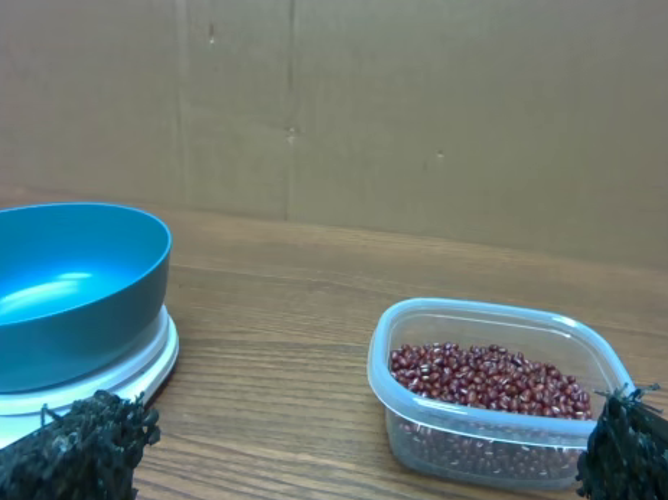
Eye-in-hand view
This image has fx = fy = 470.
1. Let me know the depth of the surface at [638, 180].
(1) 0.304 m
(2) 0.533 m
2
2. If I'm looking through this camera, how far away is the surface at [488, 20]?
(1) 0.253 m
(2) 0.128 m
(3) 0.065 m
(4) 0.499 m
4
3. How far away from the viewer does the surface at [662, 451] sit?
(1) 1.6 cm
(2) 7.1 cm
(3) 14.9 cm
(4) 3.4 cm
2
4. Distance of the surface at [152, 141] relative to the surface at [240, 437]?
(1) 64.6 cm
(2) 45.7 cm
2
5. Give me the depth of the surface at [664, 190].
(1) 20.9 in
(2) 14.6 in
1
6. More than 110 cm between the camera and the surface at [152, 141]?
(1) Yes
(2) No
2
